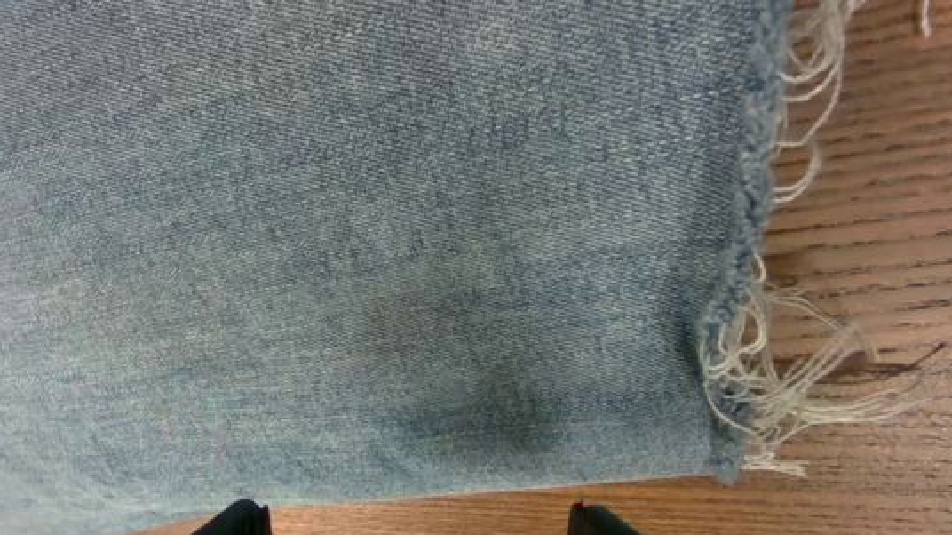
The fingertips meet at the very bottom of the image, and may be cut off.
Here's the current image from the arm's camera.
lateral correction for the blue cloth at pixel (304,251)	Left
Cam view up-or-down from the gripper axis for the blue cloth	Up
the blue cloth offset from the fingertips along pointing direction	3cm
